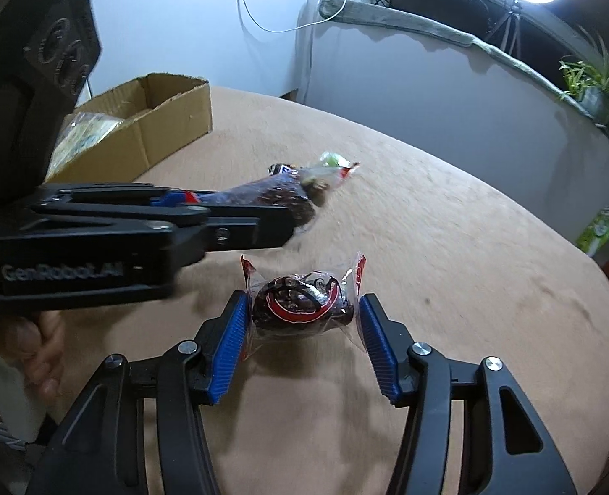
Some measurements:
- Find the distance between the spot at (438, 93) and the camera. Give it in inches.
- Roughly 20.6 in
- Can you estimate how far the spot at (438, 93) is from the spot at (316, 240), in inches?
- Roughly 24.4 in
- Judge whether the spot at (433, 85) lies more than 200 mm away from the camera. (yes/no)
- Yes
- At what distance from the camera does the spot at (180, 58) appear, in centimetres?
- Roughly 32.4 cm
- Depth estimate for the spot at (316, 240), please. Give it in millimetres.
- Roughly 192 mm
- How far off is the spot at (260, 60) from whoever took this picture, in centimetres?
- Roughly 50.5 cm
